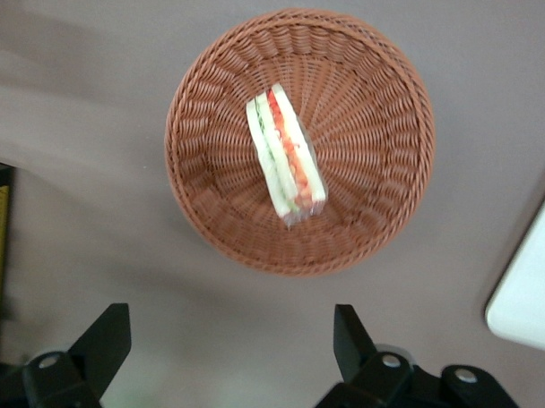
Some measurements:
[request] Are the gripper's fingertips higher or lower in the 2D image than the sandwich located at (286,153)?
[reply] lower
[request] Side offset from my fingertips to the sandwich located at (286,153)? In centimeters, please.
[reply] right by 3.8 cm
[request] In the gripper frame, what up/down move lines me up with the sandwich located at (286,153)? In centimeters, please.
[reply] up by 6.5 cm
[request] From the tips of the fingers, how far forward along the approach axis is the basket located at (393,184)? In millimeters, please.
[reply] 248 mm
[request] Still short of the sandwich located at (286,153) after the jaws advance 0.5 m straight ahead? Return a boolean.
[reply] false
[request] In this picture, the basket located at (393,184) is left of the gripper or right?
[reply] right
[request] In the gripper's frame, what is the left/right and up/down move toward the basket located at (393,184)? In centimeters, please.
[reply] right by 16.9 cm, then up by 2.7 cm
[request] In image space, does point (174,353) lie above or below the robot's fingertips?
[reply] below
